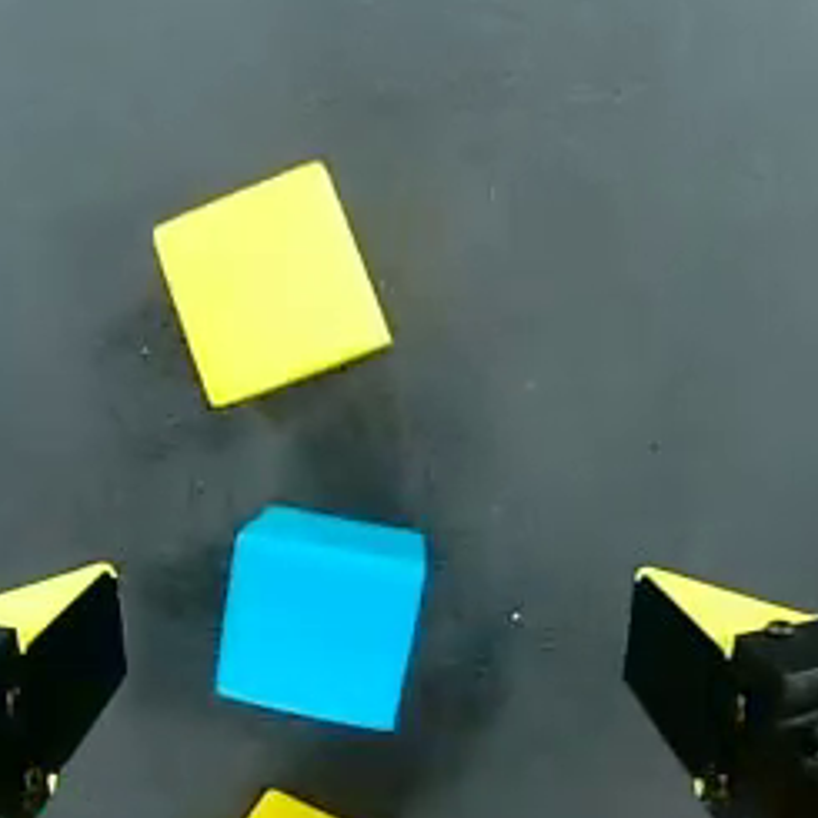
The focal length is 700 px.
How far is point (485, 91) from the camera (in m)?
0.137
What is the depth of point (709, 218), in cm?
13.2
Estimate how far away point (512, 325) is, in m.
0.132
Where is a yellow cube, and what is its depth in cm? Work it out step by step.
Pixel: (272, 278)
Opposite edges: (233, 194), (303, 377)
Size in pixels = sqrt((303 - 233)^2 + (377 - 194)^2) = 196 px
Actual size: about 3.1 cm
Depth = focal length * actual size / size in pixels = 700 * 3.1 / 196 = 11.1 cm
